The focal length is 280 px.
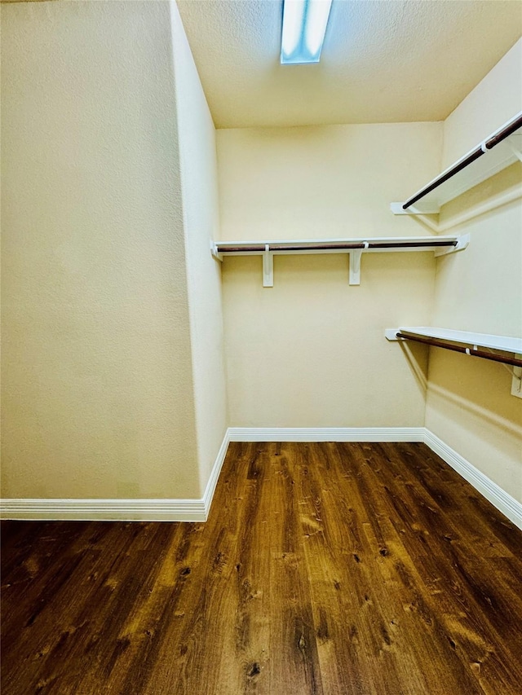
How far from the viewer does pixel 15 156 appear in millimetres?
1213

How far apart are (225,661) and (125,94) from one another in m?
2.11

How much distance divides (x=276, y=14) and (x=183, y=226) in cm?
99

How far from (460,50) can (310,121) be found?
831 mm

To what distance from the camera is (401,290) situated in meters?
2.04

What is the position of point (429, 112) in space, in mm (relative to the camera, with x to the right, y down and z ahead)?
(1099, -1533, 1820)

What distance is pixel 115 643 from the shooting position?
0.91 meters

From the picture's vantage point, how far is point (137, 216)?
4.07 ft

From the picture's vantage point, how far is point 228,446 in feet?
7.04

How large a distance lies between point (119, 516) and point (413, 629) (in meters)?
1.34

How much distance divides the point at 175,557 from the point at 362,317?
183 cm

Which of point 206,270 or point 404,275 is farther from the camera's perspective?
point 404,275

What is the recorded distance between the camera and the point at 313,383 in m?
2.16

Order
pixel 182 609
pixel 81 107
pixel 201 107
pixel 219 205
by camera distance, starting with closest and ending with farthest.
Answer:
pixel 182 609 → pixel 81 107 → pixel 201 107 → pixel 219 205

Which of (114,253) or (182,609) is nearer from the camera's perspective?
(182,609)

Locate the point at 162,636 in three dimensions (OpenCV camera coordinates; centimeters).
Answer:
(-33, 96, 92)

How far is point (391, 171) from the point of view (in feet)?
6.41

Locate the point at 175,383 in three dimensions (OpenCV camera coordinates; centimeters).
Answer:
(-41, 17, 135)

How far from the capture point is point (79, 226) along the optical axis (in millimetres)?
1254

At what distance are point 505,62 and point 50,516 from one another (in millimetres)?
3279

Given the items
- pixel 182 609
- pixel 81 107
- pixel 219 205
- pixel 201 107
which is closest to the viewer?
pixel 182 609

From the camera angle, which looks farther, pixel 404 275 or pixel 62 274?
pixel 404 275

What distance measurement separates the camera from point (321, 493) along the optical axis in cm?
160
